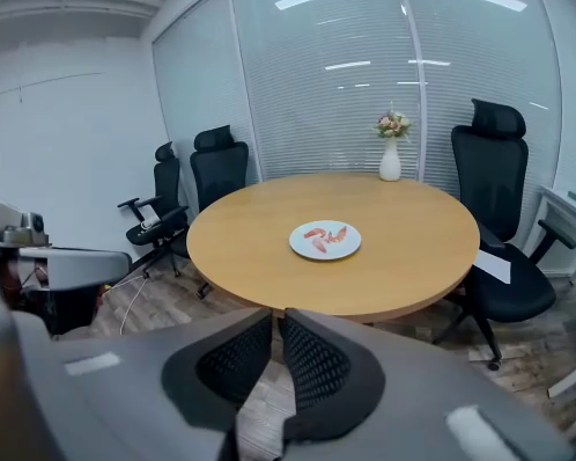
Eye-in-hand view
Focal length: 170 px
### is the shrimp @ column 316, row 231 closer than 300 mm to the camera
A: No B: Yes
A

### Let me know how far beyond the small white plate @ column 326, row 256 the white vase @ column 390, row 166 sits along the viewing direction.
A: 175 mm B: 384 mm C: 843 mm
B

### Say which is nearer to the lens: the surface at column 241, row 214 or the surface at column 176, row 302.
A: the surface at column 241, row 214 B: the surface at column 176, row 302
A

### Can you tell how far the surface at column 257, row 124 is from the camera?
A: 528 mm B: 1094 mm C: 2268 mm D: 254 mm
B

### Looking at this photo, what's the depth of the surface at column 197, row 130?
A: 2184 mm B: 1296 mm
B

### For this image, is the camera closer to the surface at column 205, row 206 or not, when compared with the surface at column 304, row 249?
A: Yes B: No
B

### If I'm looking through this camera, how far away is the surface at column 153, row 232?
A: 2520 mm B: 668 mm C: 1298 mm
C

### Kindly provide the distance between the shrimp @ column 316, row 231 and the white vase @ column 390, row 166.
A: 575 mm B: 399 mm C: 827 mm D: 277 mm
A

